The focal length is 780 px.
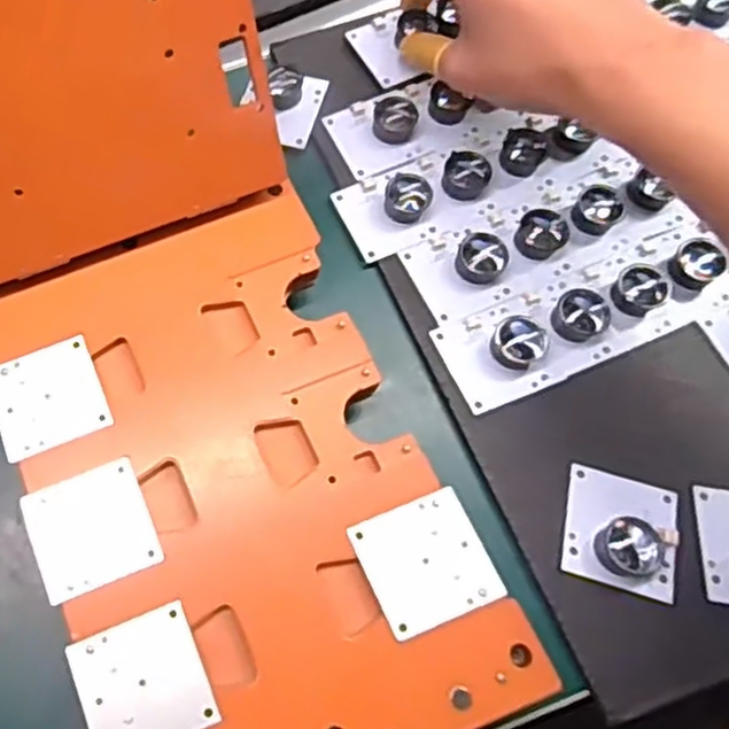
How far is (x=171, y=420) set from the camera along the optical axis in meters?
0.331

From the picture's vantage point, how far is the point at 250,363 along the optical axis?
34.7 centimetres

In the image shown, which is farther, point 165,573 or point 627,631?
point 627,631

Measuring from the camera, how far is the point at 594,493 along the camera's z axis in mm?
387

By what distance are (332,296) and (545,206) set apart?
12.0 centimetres

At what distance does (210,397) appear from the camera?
0.339m

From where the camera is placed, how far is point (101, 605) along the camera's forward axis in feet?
0.992

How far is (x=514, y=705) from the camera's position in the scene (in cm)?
32.2

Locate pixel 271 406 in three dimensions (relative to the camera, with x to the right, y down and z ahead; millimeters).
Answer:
(-43, 17, 343)

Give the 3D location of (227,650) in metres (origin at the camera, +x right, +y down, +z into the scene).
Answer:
(-0.056, 0.108, 0.309)

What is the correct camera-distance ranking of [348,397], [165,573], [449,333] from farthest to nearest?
[449,333] → [348,397] → [165,573]

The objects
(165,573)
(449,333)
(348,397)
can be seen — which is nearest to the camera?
(165,573)

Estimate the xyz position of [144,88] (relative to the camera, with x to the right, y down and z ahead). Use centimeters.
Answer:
(-9.4, -11.8, 31.2)

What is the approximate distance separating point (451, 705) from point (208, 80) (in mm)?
264

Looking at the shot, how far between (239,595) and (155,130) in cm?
19.7

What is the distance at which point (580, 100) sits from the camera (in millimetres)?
353

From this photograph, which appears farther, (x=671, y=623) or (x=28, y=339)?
(x=671, y=623)

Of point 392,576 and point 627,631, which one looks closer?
point 392,576

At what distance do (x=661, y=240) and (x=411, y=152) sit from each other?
0.420 ft

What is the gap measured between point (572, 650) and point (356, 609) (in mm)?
97

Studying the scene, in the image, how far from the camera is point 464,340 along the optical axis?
39.8 cm

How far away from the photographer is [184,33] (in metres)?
0.308

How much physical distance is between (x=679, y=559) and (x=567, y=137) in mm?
210
